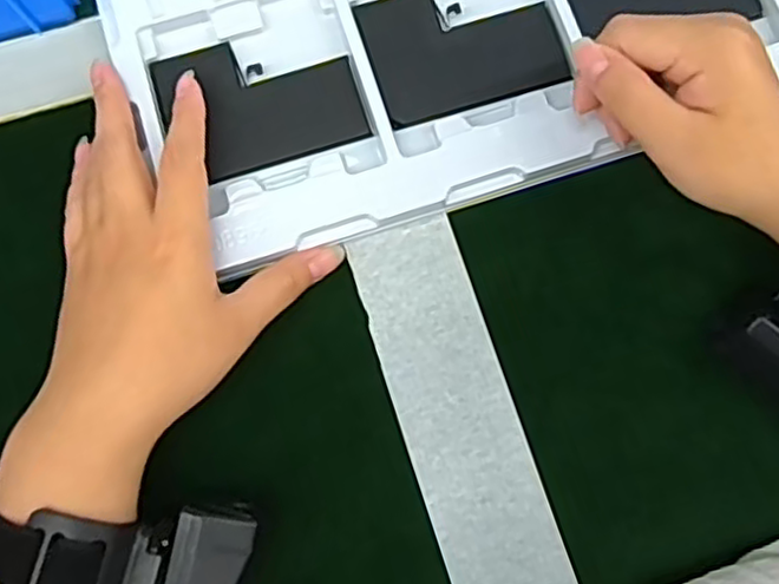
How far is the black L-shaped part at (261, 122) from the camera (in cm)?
37.9
